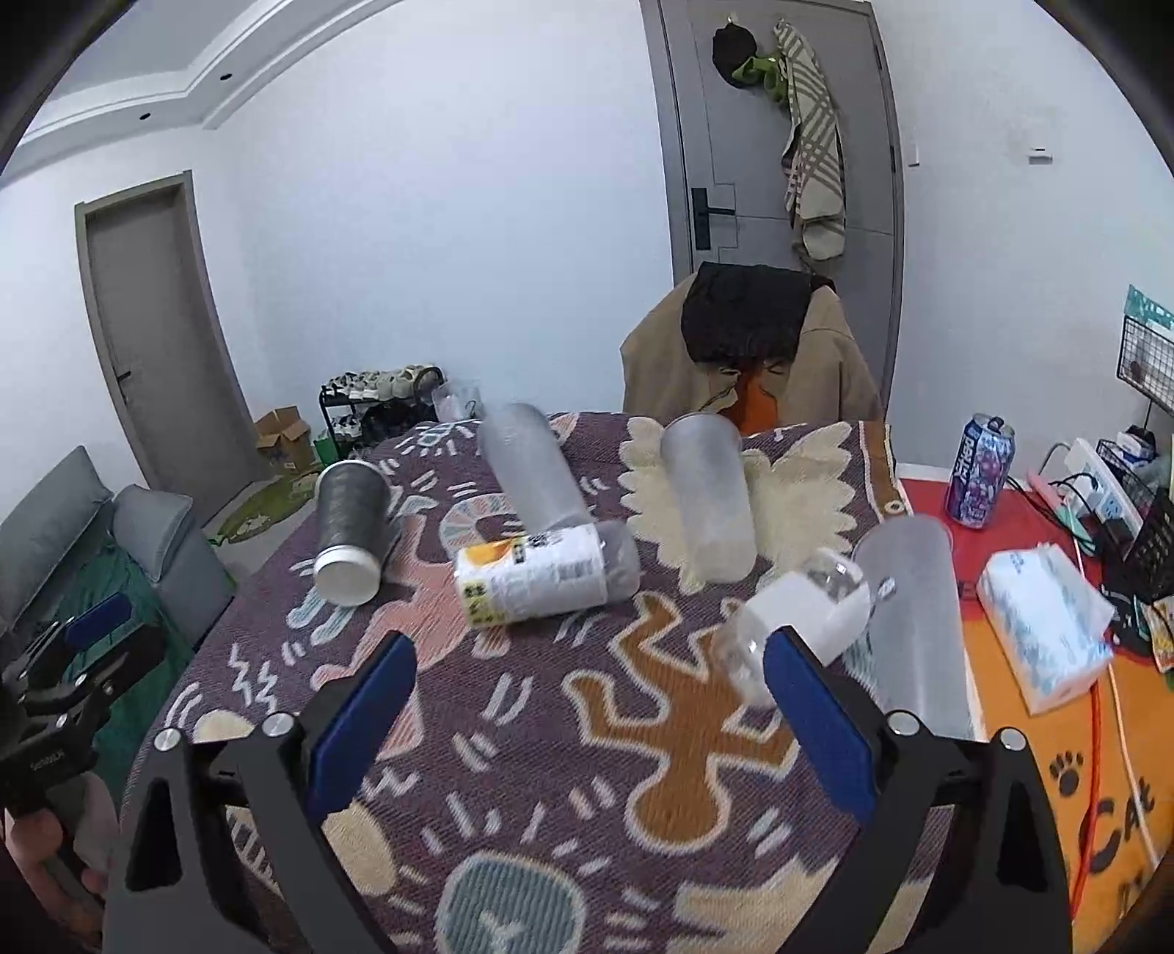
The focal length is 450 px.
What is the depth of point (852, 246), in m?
1.221
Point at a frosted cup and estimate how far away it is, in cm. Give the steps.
Location: (698, 445)
Endpoints: (676, 503), (748, 493)
Size in pixels = √((748 − 676)² + (503 − 493)²) = 73 px
Physical size ≈ 6.3 cm
Depth = focal length × physical size ÷ size in pixels = 450 × 6.3 ÷ 73 = 38.8 cm
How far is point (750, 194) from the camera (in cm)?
123.3
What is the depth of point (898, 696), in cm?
20.0
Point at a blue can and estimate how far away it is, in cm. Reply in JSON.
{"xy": [972, 505], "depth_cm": 33.9}
